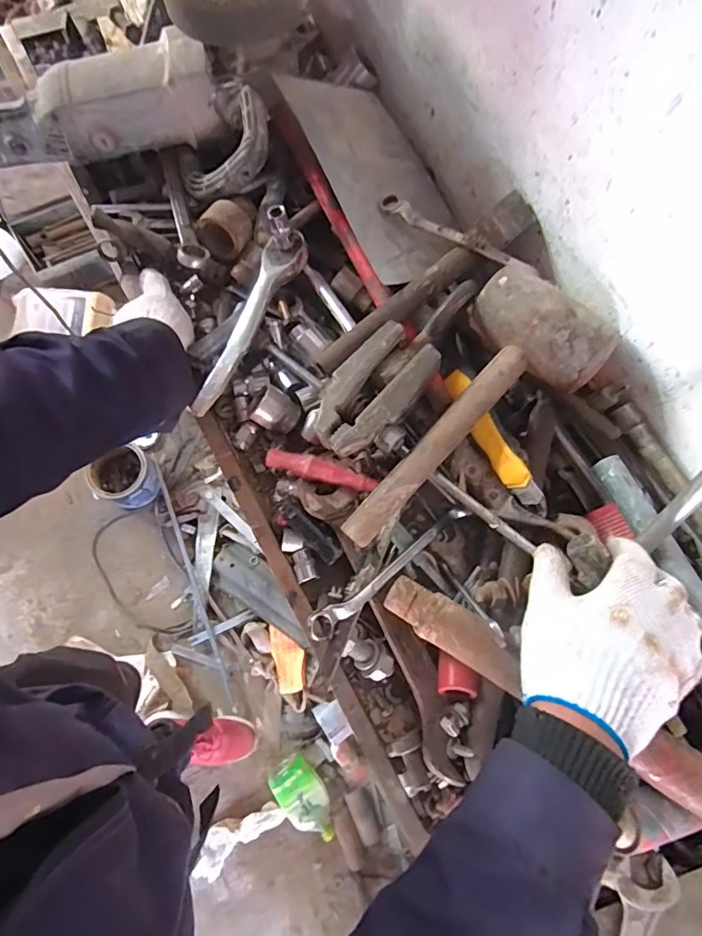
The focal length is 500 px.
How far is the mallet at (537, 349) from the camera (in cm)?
44.2
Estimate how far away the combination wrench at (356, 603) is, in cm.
46.5
